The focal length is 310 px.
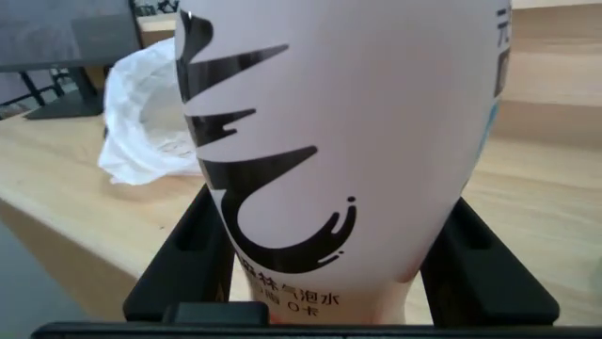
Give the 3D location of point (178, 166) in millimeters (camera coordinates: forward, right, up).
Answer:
(428, -170, 4)

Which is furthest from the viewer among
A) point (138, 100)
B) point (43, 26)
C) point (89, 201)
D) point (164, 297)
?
point (43, 26)

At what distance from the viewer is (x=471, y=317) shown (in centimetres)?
7.1

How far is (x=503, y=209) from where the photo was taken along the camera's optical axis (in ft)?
1.074

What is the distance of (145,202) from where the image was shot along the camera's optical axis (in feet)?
1.391

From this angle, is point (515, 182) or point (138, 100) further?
point (138, 100)

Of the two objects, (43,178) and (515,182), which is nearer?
(515,182)

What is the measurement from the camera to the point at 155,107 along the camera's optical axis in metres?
0.609

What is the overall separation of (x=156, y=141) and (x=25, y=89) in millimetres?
983

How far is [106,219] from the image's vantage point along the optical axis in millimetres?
404

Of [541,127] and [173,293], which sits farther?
[541,127]

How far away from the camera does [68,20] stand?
73.9cm

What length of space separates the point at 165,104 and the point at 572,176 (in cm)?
66.9

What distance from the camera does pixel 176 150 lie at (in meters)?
0.537

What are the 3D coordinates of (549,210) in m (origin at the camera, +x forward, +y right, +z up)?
(0.318, 0.258, -0.043)

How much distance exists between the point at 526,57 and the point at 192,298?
57.3 cm

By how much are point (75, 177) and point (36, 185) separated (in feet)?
0.211

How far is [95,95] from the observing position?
86.7 cm

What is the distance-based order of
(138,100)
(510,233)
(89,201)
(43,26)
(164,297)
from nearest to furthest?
1. (164,297)
2. (510,233)
3. (89,201)
4. (138,100)
5. (43,26)

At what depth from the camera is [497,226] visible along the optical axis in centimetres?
30.9

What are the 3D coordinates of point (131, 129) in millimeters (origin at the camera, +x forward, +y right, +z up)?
(511, -282, 65)

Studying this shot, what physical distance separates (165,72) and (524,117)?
2.110 ft

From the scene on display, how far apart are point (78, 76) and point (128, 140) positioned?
0.514m
